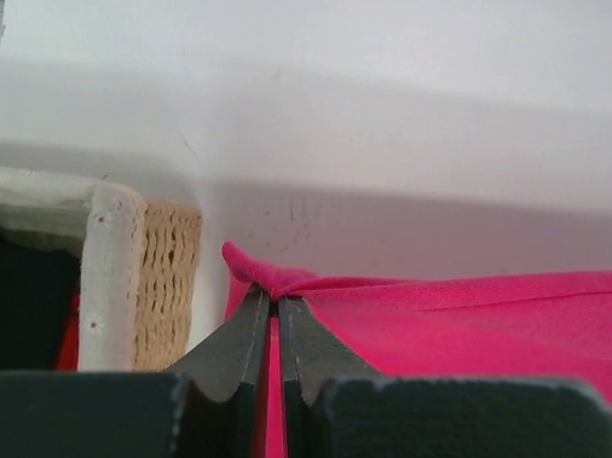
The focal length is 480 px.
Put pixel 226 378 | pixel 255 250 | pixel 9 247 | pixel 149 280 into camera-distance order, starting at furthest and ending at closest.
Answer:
1. pixel 255 250
2. pixel 9 247
3. pixel 149 280
4. pixel 226 378

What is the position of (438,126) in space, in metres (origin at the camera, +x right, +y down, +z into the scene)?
(0.107, -0.083, 0.392)

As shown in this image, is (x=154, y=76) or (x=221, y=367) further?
(x=154, y=76)

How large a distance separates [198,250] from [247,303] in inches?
10.83

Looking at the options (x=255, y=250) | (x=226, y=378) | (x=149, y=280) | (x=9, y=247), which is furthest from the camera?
(x=255, y=250)

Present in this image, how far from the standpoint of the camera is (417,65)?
1.291 ft

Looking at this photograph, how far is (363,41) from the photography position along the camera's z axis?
39.4cm

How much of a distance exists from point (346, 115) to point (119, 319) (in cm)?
25.3

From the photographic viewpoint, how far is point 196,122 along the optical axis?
0.390 meters

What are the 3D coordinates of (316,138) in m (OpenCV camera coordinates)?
(0.008, -0.074, 0.391)

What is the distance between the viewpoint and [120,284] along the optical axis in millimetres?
213

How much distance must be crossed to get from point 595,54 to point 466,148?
5.08 inches

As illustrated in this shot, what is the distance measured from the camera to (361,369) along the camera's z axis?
0.263ft

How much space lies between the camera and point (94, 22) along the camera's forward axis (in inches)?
15.43

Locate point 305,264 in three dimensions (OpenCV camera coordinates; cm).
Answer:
(-0.1, 2.9, 38.6)

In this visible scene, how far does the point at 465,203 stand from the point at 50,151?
34.7 cm

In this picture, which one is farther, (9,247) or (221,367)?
(9,247)

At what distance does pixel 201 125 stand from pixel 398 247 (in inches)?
7.48

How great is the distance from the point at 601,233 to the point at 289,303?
0.362m

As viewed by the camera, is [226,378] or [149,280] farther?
[149,280]

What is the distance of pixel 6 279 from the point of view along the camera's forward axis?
0.320 m

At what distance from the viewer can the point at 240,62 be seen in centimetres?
39.2

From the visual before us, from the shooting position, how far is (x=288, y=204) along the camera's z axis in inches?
15.29
